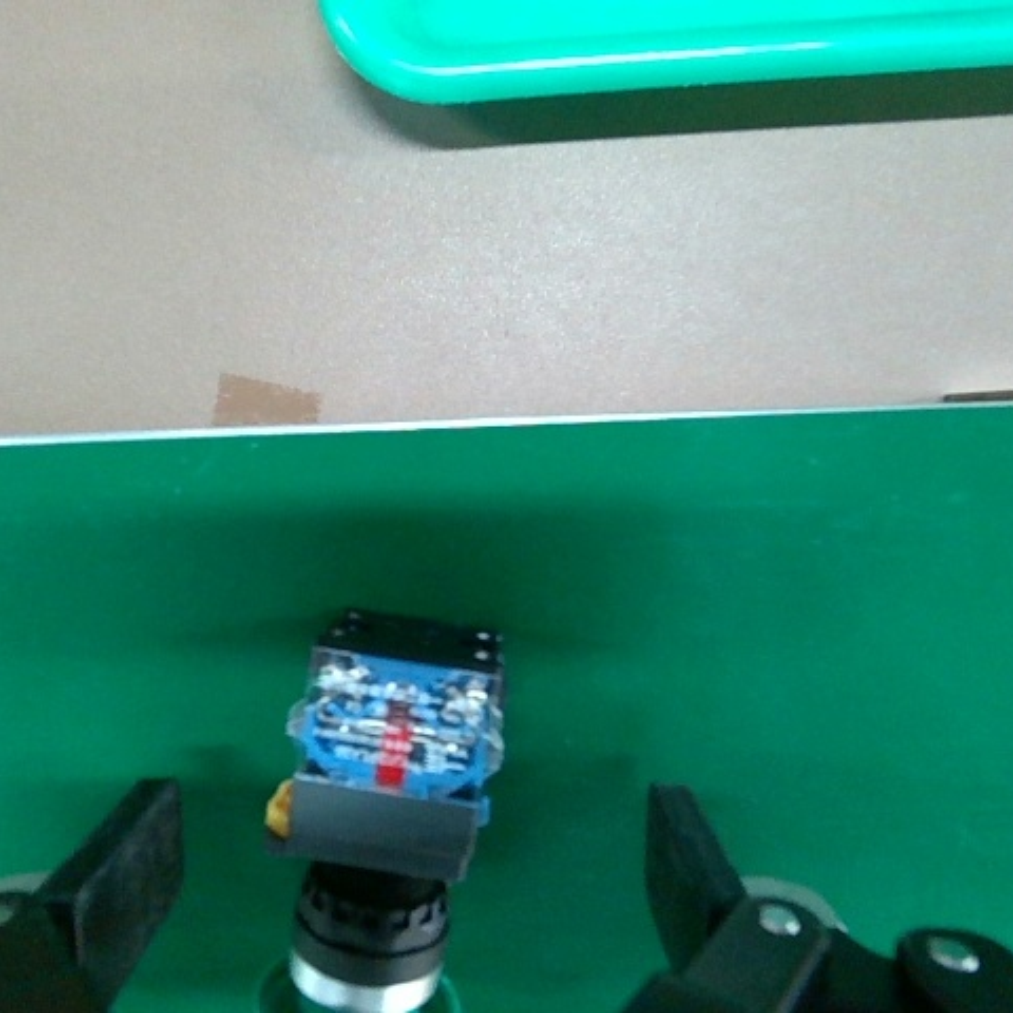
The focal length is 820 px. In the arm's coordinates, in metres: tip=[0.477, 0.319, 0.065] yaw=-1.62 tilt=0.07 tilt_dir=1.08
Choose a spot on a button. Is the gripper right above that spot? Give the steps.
Button: at (393, 762)
Where the gripper would land: (422, 807)
Offset right in the image ≈ -0.001 m
Offset up in the image ≈ 0.021 m
Image right, in the arm's axes = (cos(yaw), sin(yaw)) = (cos(-1.62), sin(-1.62)) = (-0.049, -0.999)
Image up, in the arm's axes = (-sin(yaw), cos(yaw)) = (0.999, -0.049)
Move = offset right × image right + offset up × image up = -0.001 × (-0.049, -0.999) + 0.021 × (0.999, -0.049) = (0.021, 0.000) m
Target = tip + move = (0.477, 0.319) + (0.021, 0.000) = (0.498, 0.319) m
Distance to move = √(0.021² + 0.000²) = 0.021 m
Lined up (within 0.02 m)? 0.021 ≥ 0.02, so no
